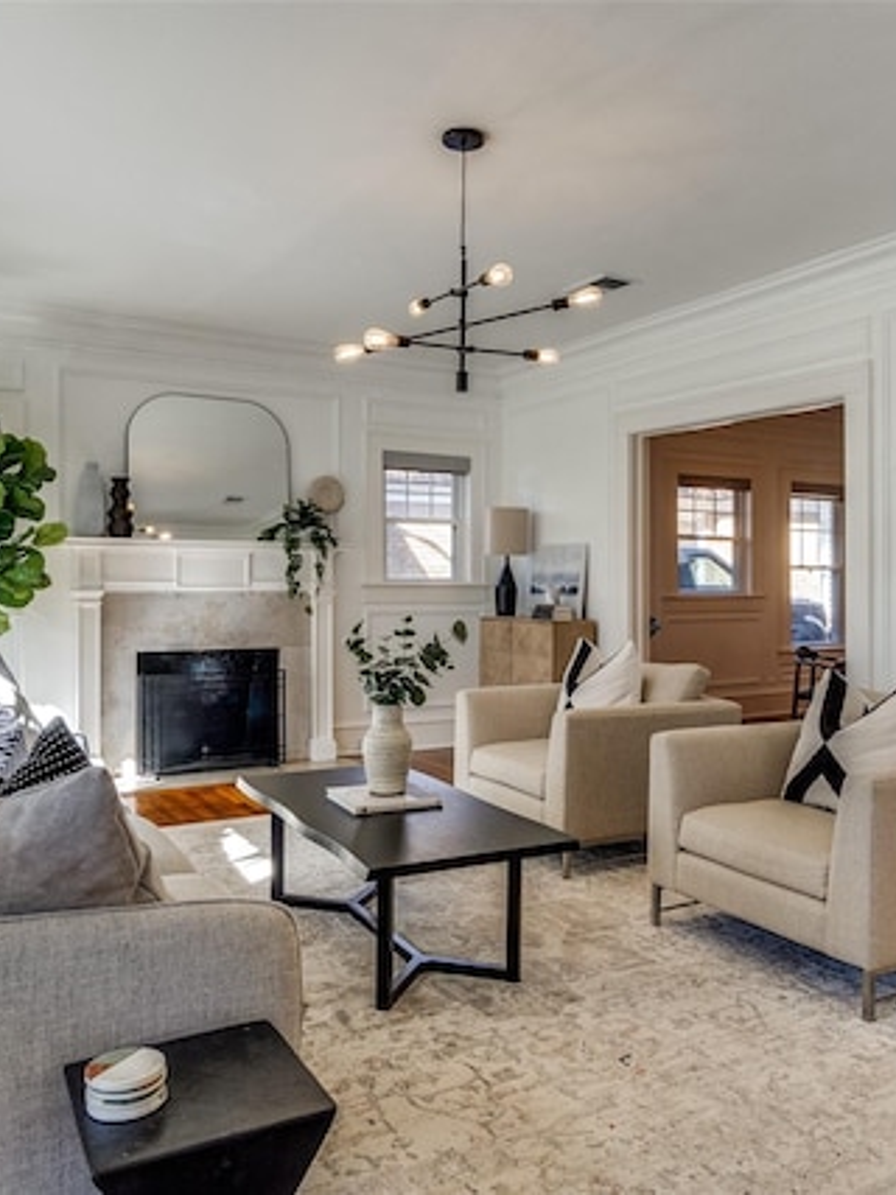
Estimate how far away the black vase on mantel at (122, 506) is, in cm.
596.5
